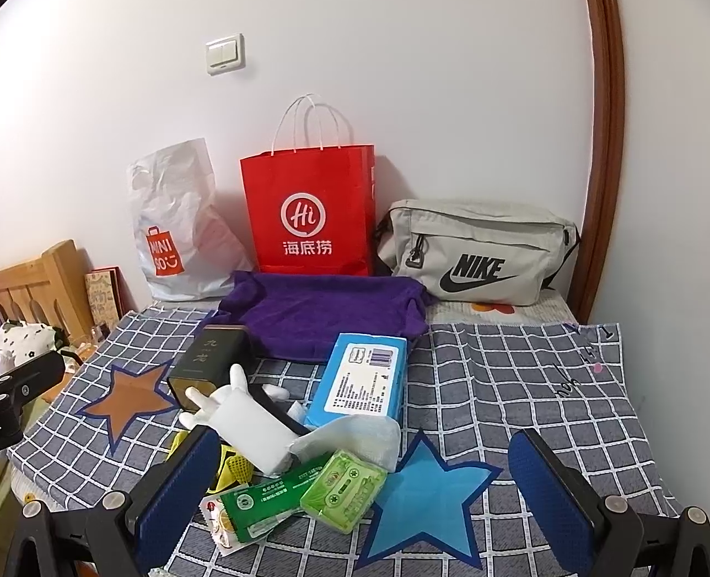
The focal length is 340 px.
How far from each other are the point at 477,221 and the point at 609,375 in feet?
1.13

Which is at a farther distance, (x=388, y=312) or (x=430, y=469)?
(x=388, y=312)

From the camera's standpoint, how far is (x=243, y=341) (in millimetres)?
446

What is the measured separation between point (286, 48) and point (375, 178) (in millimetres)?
350

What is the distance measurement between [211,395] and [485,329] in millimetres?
423

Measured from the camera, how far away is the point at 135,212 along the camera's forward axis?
22.09 inches

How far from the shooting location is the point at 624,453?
0.900 ft

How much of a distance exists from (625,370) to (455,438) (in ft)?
1.43

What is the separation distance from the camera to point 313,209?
598 mm

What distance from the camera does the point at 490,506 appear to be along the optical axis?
256 millimetres

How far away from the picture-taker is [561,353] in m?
0.46

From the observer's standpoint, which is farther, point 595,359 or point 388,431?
point 595,359

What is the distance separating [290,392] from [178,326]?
0.992 feet

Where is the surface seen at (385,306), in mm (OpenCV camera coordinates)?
(53, 32, 592)

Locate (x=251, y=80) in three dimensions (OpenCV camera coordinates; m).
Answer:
(-0.221, -0.451, 0.604)

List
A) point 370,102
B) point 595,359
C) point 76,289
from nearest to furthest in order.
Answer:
point 595,359 → point 370,102 → point 76,289

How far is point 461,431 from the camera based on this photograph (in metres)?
0.35

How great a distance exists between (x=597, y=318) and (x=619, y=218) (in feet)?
0.77

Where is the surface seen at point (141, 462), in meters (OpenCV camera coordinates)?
(-0.263, 0.200, 0.312)

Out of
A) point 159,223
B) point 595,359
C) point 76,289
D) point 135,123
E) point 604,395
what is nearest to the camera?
point 604,395

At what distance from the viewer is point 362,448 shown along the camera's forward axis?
30.2 centimetres

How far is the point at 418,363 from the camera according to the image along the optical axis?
46.5 centimetres

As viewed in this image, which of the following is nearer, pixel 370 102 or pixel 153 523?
pixel 153 523
